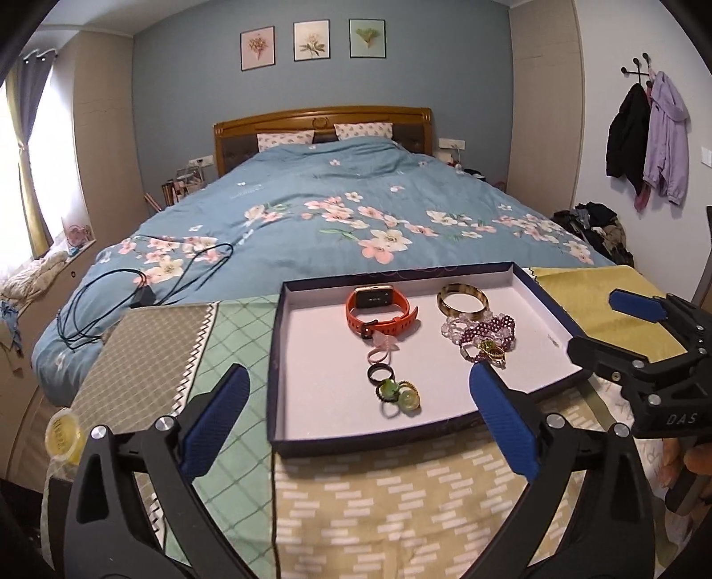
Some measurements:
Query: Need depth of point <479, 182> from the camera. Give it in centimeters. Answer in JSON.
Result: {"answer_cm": 120.5}
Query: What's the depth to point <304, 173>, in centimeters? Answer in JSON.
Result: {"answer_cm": 120.6}
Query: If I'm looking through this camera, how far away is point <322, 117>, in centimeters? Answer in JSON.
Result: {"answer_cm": 184.0}
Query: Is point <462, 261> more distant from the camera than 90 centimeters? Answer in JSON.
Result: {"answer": false}
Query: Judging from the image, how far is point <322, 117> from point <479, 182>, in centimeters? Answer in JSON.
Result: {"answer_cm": 135.3}
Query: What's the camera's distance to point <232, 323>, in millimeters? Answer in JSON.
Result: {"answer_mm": 281}
